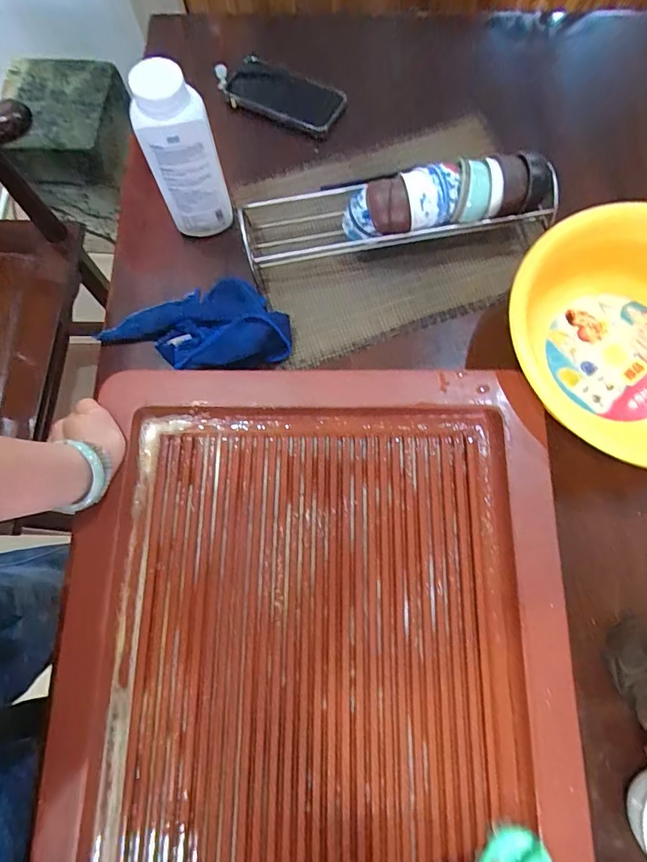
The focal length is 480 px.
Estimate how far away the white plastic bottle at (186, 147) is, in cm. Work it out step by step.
Edges: (152, 57), (202, 237)
Physical span: about 20.9 cm
Apparent span = sqrt((202 - 152)^2 + (237 - 57)^2) = 187 px
Depth = focal length * physical span / apparent span = 480 * 20.9 / 187 = 53.6 cm
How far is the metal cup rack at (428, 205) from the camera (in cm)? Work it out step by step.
Edges: (242, 243), (558, 180)
Physical span: about 38.2 cm
Apparent span = sqrt((558 - 242)^2 + (243 - 180)^2) = 322 px
Depth = focal length * physical span / apparent span = 480 * 38.2 / 322 = 56.9 cm
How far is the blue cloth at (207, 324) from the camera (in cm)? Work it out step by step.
Edges: (97, 337), (292, 334)
Physical span: about 23.1 cm
Apparent span = sqrt((292 - 97)^2 + (337 - 334)^2) = 195 px
Depth = focal length * physical span / apparent span = 480 * 23.1 / 195 = 56.9 cm
